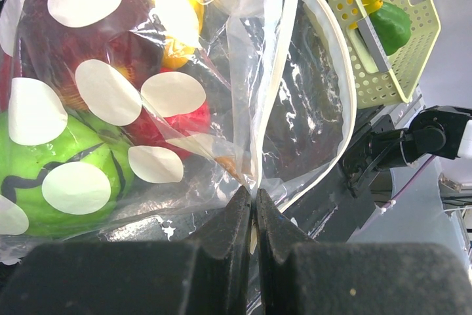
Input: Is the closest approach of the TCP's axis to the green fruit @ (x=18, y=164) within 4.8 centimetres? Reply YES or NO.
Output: NO
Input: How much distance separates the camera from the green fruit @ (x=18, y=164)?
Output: 13.1 centimetres
